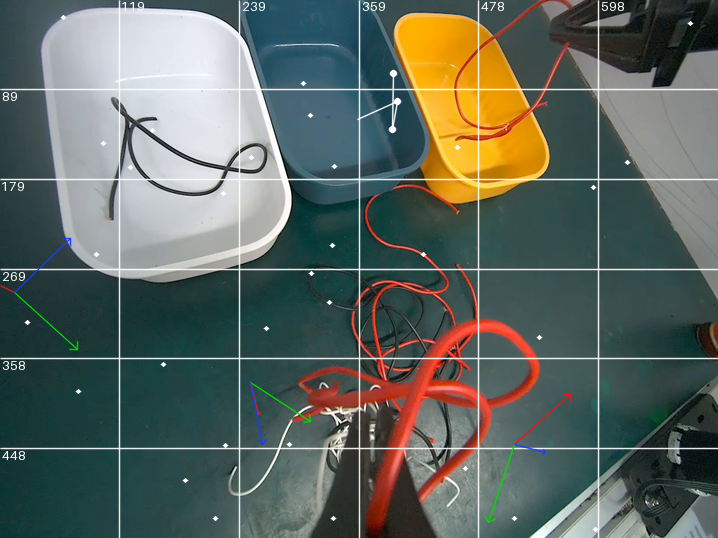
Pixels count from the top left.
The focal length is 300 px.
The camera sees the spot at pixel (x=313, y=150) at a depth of 36.2 cm.
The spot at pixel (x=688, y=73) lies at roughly 46.5 cm from the camera.
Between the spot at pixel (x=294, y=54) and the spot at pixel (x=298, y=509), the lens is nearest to the spot at pixel (x=298, y=509).
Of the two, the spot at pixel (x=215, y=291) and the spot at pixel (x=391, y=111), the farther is the spot at pixel (x=391, y=111).
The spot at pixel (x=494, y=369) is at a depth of 34.7 cm.
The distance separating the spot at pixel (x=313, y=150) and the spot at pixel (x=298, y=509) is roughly 34.0 cm.
